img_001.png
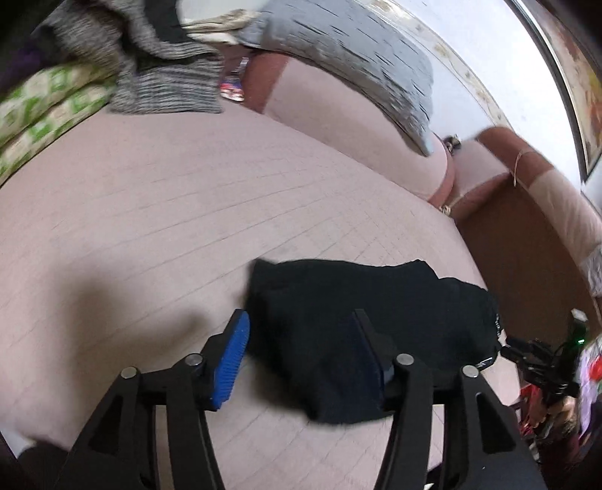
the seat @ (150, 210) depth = 19.4 centimetres
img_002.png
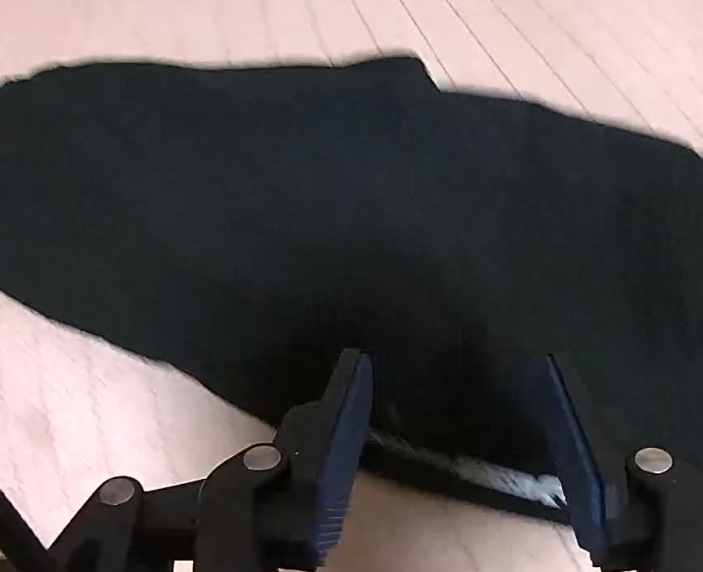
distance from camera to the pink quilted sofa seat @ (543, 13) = 31.4 centimetres
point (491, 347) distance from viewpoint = 19.4 centimetres
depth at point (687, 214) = 20.4 centimetres
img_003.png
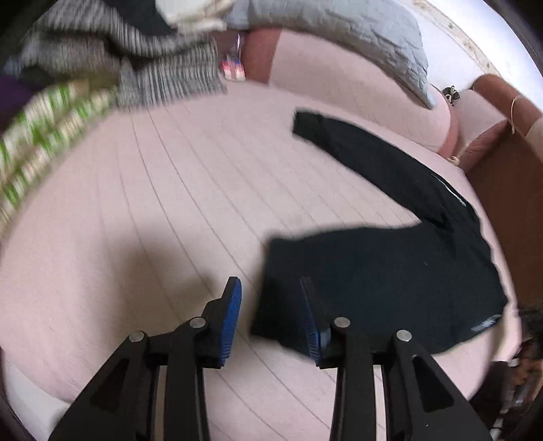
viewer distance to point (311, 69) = 43.5 centimetres
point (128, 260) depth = 15.0 centimetres
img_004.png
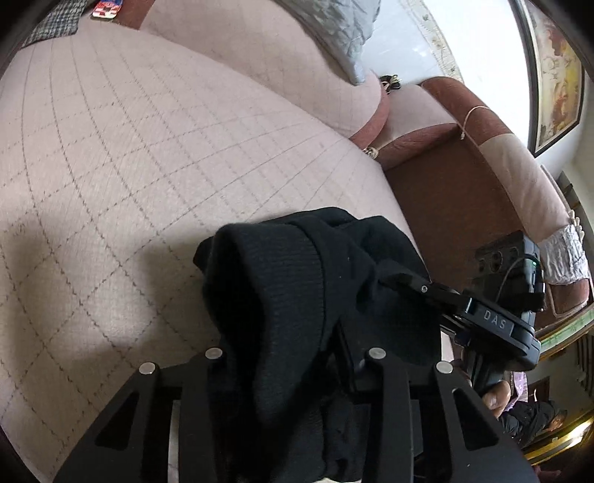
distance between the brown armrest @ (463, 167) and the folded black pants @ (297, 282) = 79.0 centimetres
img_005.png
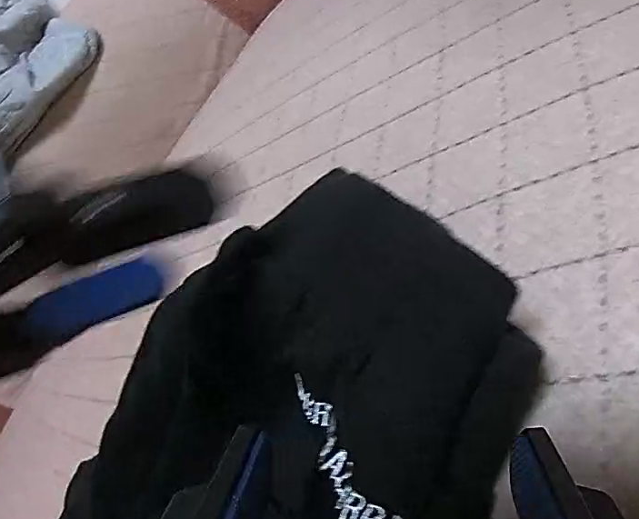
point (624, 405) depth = 10.8 centimetres
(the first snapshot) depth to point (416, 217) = 54.8 centimetres
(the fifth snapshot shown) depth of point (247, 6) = 58.2 centimetres
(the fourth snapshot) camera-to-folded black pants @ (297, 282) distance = 9.3 centimetres
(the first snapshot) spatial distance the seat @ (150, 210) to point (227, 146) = 19.4 centimetres
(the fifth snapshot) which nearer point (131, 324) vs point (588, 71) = Point (588, 71)
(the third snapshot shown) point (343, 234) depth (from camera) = 22.0 centimetres
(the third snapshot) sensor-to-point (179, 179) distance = 21.7 centimetres
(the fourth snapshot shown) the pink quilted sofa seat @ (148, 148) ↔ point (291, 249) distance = 14.8 centimetres
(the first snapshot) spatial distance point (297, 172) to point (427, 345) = 34.0 centimetres
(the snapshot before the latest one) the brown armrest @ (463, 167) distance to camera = 56.8 centimetres
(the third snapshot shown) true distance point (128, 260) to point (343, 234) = 21.9 centimetres
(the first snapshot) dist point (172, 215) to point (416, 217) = 55.7 centimetres
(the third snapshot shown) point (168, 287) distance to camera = 14.9 centimetres
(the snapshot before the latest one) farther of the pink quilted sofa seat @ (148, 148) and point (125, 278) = The pink quilted sofa seat @ (148, 148)
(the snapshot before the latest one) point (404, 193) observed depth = 71.2 centimetres
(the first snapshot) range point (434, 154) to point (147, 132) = 79.8 centimetres
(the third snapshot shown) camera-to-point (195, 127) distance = 28.2 centimetres
